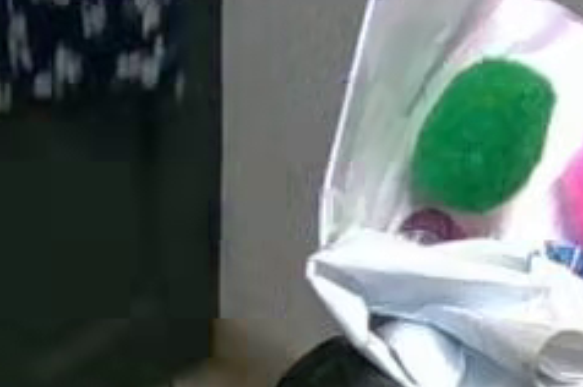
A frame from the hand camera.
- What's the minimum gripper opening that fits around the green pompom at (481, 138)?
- 1.3 centimetres
